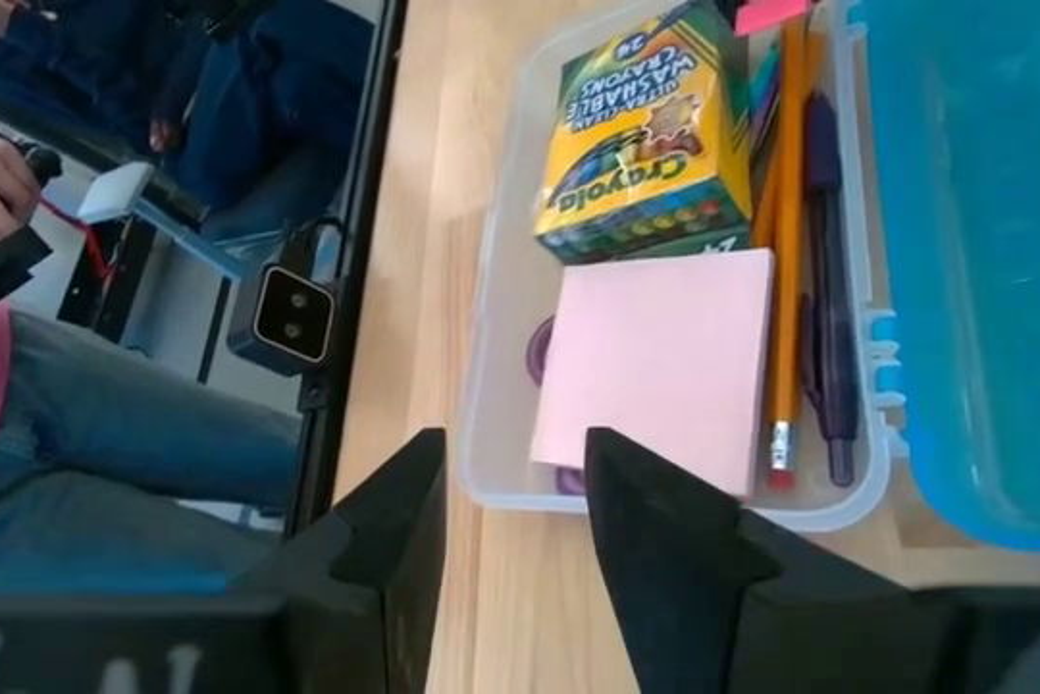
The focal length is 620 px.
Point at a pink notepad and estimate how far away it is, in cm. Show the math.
Position in the image: (657, 349)
Opposite edges: (548, 349), (761, 373)
Apparent size = sqrt((761 - 548)^2 + (373 - 349)^2) = 214 px
Actual size: about 7.5 cm
Depth = focal length * actual size / apparent size = 620 * 7.5 / 214 = 21.7 cm
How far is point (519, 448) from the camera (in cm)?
24.5
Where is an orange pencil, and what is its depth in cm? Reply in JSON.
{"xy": [786, 315], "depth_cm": 19.1}
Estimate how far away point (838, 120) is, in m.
0.203
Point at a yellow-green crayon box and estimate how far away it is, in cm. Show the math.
Position in the image: (650, 145)
Opposite edges: (552, 135), (749, 129)
Apparent size = sqrt((749 - 552)^2 + (135 - 129)^2) = 197 px
Actual size: about 7.5 cm
Depth = focal length * actual size / apparent size = 620 * 7.5 / 197 = 23.6 cm
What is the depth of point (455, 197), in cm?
33.4
